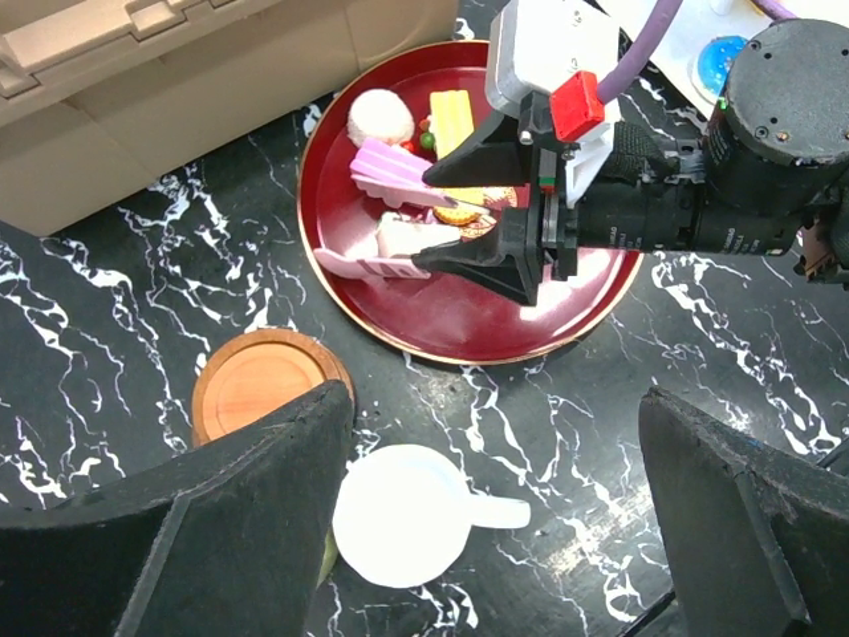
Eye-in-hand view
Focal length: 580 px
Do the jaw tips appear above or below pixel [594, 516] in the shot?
Above.
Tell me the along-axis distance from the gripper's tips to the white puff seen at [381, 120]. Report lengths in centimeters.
36.9 centimeters.
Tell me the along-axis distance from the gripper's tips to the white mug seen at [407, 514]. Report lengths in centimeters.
5.9 centimeters.
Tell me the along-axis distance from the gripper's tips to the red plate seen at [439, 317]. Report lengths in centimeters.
23.1 centimeters.
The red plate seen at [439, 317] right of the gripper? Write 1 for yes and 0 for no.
0
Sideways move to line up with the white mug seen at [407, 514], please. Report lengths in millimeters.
Left by 57 millimeters.
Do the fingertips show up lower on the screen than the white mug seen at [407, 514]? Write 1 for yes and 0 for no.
0.
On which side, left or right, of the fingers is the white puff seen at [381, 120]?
Left.
